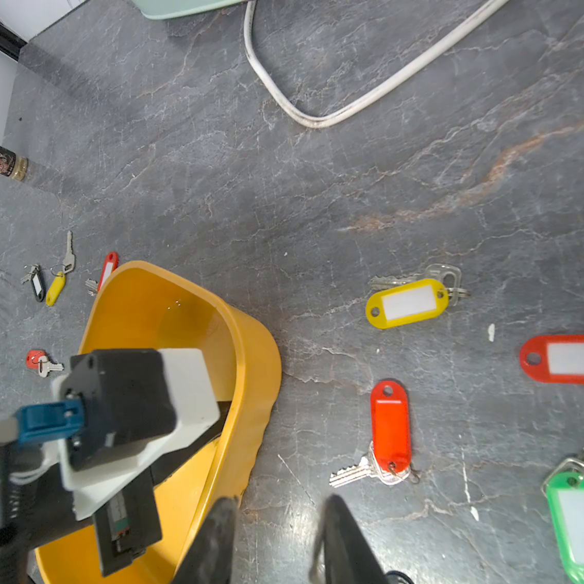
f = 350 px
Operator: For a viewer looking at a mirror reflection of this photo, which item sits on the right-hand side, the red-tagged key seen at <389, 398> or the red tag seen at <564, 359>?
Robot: the red-tagged key
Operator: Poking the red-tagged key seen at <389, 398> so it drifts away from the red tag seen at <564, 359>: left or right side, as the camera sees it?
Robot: right
